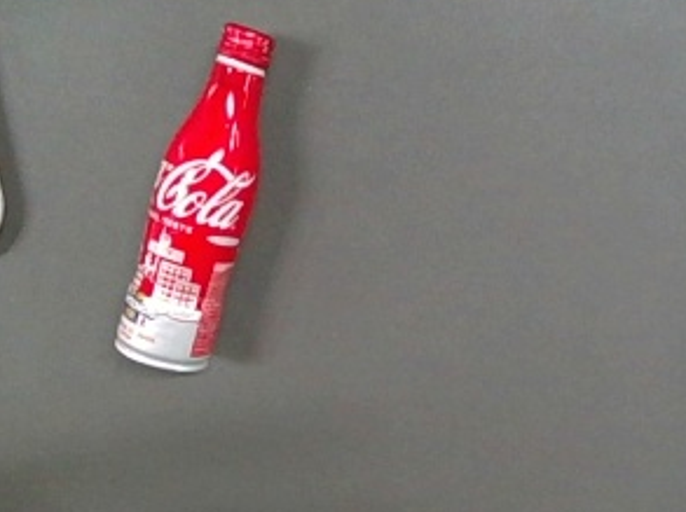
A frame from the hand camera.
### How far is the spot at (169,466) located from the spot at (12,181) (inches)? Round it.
8in

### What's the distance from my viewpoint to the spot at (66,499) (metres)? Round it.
0.56m

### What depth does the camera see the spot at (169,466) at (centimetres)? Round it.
55cm

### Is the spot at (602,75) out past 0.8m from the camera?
No

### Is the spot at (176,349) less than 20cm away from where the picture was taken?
No

